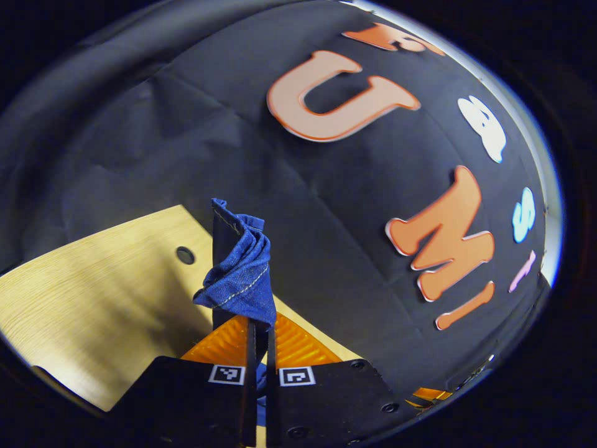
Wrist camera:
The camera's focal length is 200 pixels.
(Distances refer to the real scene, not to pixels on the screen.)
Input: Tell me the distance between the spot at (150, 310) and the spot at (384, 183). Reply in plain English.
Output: Going straight from the spot at (150, 310) to the spot at (384, 183) covers 56.1 cm.
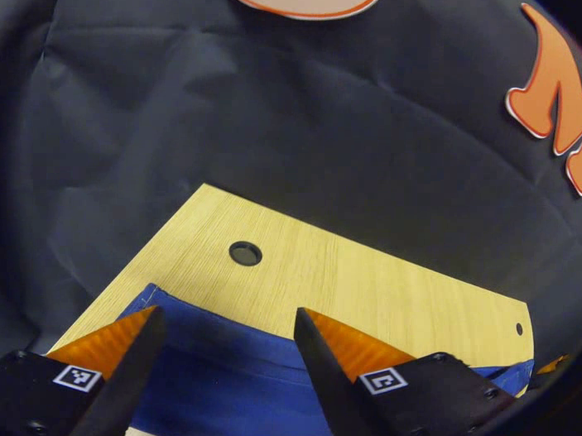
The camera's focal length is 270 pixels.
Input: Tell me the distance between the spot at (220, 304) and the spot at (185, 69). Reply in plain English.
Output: Going straight from the spot at (220, 304) to the spot at (185, 69) covers 42.0 cm.
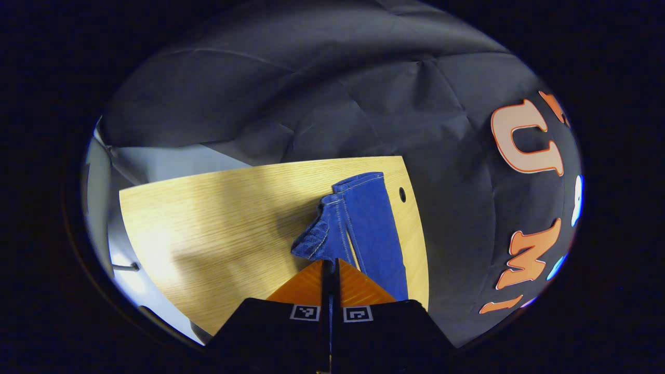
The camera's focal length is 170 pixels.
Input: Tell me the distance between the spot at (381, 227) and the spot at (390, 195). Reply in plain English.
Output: Going straight from the spot at (381, 227) to the spot at (390, 195) covers 13.3 cm.
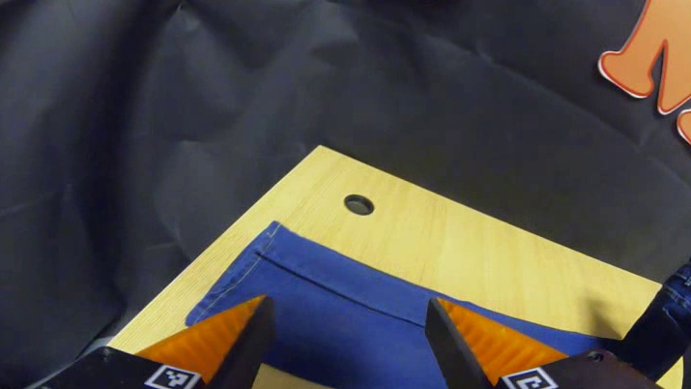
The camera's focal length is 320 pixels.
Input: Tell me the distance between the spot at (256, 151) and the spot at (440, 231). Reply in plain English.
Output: Going straight from the spot at (256, 151) to the spot at (440, 231) covers 45.0 cm.
